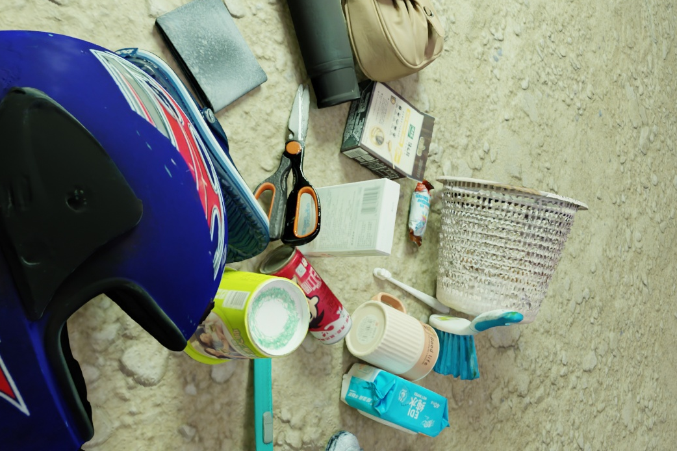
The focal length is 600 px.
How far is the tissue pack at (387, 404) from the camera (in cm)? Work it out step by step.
Edge pixels: (342, 379), (448, 425)
Physical span across the view: about 15.5 cm
Apparent span = sqrt((448 - 342)^2 + (425 - 379)^2) = 116 px
Depth = focal length * physical span / apparent span = 600 * 15.5 / 116 = 80.2 cm
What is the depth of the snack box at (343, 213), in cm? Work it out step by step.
Edge pixels: (298, 247), (391, 247)
Physical span across the view: about 11.1 cm
Apparent span = 391 - 298 = 93 px
Depth = focal length * physical span / apparent span = 600 * 11.1 / 93 = 71.6 cm
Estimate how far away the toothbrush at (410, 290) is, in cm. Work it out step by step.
Edge pixels: (373, 269), (449, 311)
Physical span across the view: about 13.2 cm
Apparent span = sqrt((449 - 373)^2 + (311 - 269)^2) = 87 px
Depth = focal length * physical span / apparent span = 600 * 13.2 / 87 = 91.0 cm
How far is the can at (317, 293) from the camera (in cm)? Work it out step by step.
Edge pixels: (271, 251), (343, 338)
Physical span across the view: about 14.0 cm
Apparent span = sqrt((343 - 271)^2 + (338 - 251)^2) = 113 px
Depth = focal length * physical span / apparent span = 600 * 14.0 / 113 = 74.3 cm
